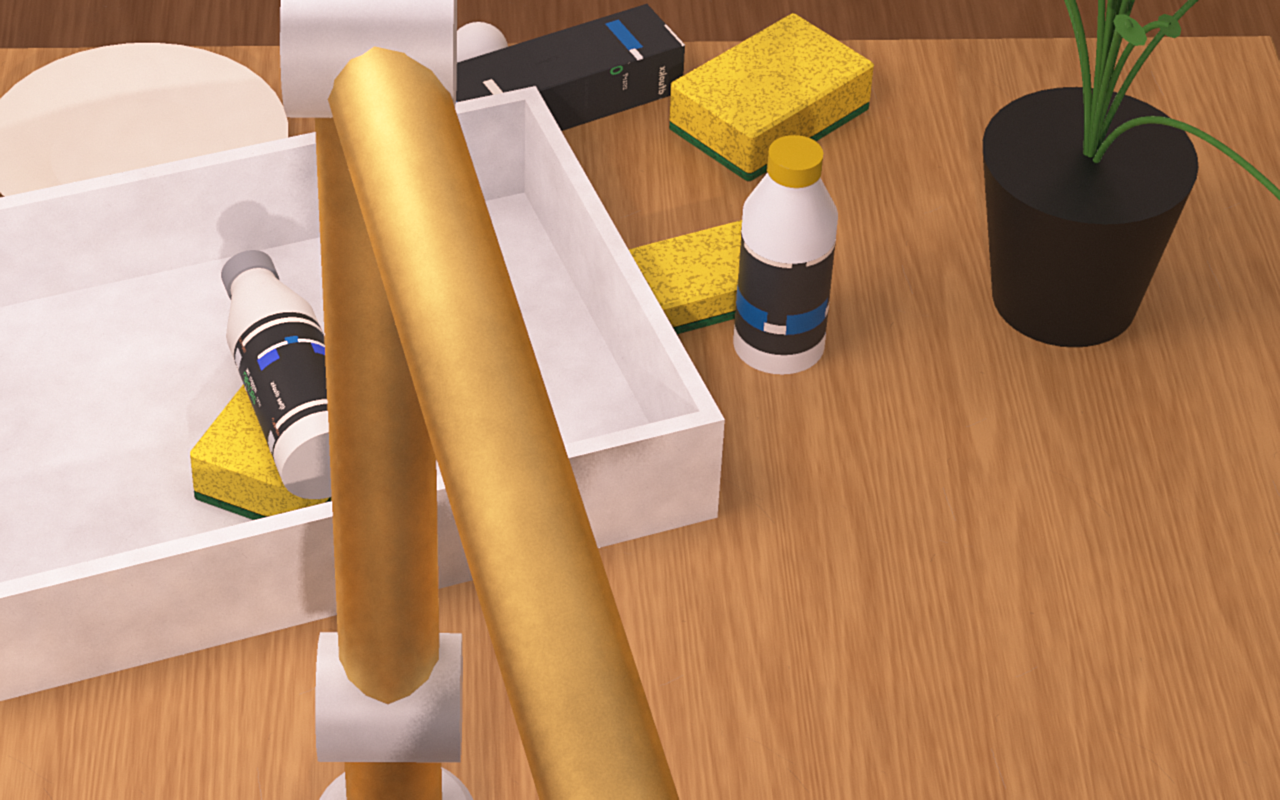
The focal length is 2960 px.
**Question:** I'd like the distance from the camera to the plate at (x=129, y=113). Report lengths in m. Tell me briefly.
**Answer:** Somewhere near 1.85 m.

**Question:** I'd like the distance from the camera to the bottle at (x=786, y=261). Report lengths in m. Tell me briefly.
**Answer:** Somewhere near 1.64 m.

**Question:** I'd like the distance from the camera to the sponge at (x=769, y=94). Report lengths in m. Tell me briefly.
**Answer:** Somewhere near 1.83 m.

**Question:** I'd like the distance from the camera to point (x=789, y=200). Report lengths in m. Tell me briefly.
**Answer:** Somewhere near 1.62 m.

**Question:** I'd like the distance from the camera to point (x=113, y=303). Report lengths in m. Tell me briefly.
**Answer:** Somewhere near 1.72 m.

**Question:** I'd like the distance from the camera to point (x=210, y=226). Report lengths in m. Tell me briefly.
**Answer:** Somewhere near 1.73 m.

